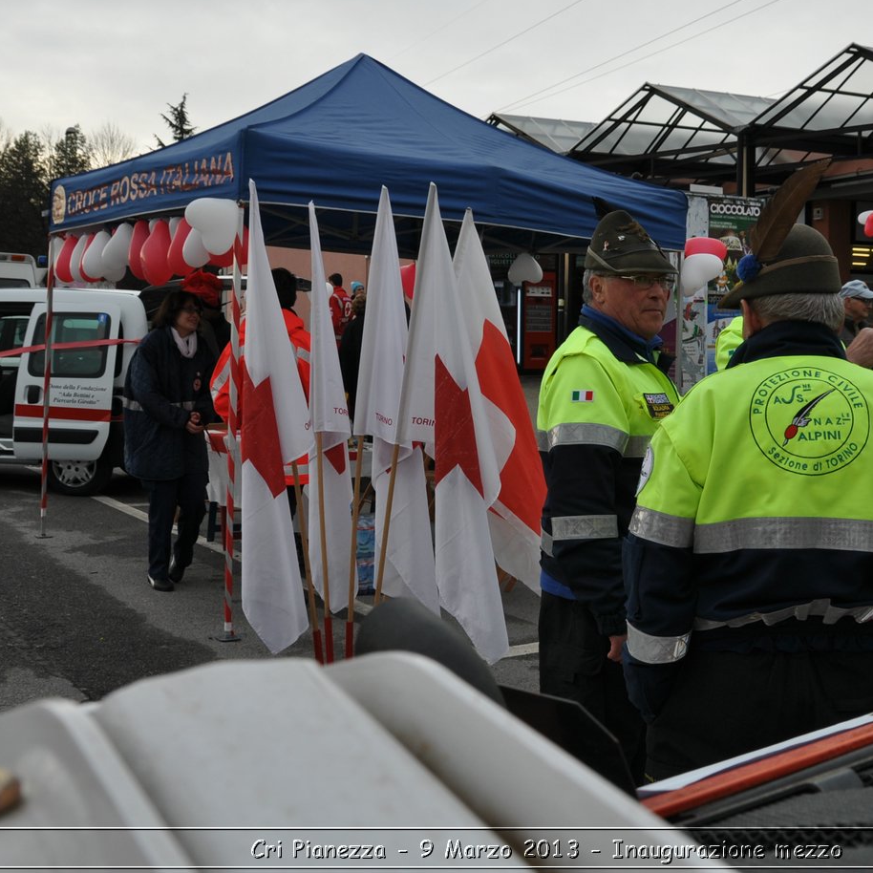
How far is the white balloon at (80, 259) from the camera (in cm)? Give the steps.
Opposite edges: (84, 234), (90, 283)
True size ~ 36.2 cm
Apparent size = sqrt((90 - 84)**2 + (283 - 234)**2) = 49 px
Focal length ~ 1070 px
Distance from the camera = focal length * true size / apparent size = 1070 * 36.2 / 49 = 790.5 cm
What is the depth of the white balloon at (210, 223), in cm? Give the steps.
Opposite edges: (214, 197), (214, 255)
True size ~ 30.8 cm
Apparent size = 255 - 197 = 58 px
Distance from the camera = focal length * true size / apparent size = 1070 * 30.8 / 58 = 568.2 cm
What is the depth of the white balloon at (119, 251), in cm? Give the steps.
Opposite edges: (122, 223), (114, 281)
True size ~ 40.1 cm
Apparent size = sqrt((122 - 114)**2 + (281 - 223)**2) = 59 px
Distance from the camera = focal length * true size / apparent size = 1070 * 40.1 / 59 = 727.2 cm
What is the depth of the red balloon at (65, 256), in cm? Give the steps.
Opposite edges: (68, 235), (64, 283)
True size ~ 36.5 cm
Apparent size = sqrt((68 - 64)**2 + (283 - 235)**2) = 48 px
Distance from the camera = focal length * true size / apparent size = 1070 * 36.5 / 48 = 813.6 cm
